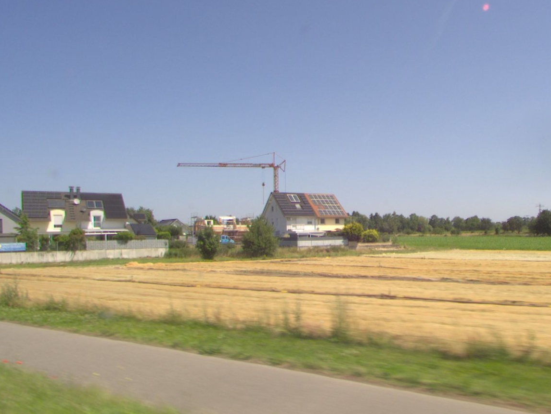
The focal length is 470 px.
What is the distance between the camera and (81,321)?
11911 millimetres

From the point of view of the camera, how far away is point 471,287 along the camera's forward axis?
23013mm

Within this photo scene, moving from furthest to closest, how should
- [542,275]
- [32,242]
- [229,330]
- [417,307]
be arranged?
[32,242]
[542,275]
[417,307]
[229,330]

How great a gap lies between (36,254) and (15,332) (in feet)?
204

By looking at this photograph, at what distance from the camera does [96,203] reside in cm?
8468

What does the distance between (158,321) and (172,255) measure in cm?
6422

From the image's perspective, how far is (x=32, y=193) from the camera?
83.0m

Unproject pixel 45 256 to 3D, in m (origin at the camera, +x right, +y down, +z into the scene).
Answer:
(-30.27, 6.55, 68.17)

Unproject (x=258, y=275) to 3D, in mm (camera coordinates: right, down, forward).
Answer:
(-1170, 4775, 34273)

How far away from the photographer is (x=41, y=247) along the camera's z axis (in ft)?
224

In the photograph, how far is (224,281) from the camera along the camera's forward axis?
29.0m

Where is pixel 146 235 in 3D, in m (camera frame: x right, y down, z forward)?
(-18.84, 4.23, 73.76)

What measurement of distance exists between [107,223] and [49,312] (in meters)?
72.2

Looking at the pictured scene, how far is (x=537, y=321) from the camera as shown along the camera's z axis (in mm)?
11632

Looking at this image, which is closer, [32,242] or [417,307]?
[417,307]

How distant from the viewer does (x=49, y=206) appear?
81011mm

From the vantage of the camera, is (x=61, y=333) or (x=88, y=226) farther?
(x=88, y=226)

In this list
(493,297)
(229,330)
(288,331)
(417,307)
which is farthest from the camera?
(493,297)

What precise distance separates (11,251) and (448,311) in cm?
6586

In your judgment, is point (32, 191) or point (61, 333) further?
point (32, 191)

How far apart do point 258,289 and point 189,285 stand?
461 centimetres

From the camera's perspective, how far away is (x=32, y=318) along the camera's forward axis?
12.8 m

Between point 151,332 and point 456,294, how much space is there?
46.6 feet
